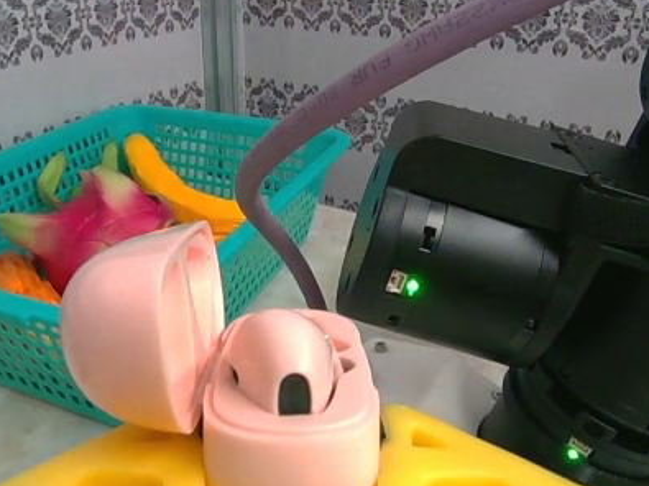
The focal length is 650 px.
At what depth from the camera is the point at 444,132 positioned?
0.17 meters

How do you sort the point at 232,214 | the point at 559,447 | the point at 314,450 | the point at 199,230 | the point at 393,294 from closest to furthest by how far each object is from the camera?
the point at 314,450 → the point at 199,230 → the point at 393,294 → the point at 559,447 → the point at 232,214

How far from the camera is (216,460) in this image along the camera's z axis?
7.0 cm

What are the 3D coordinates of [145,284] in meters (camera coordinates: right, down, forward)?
(-0.020, 0.005, 0.070)

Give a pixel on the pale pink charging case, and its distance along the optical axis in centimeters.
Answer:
(289,463), 6.6 centimeters

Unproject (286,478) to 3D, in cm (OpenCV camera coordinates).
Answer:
(-0.4, 2.4, 6.7)

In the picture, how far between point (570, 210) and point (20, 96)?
0.54 meters

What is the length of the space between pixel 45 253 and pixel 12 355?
0.09 m

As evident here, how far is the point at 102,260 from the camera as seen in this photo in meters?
0.08

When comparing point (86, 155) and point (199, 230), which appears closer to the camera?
point (199, 230)

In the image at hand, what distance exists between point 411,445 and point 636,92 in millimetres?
598

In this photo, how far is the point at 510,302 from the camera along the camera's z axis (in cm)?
18.1

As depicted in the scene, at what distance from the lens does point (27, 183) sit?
1.789 ft

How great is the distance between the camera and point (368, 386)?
7.7 cm

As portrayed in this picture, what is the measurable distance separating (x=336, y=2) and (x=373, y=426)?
68.5 cm

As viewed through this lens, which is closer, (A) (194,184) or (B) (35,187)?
(B) (35,187)

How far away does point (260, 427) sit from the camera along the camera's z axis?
0.07m

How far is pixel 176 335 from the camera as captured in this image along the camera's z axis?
0.238 feet
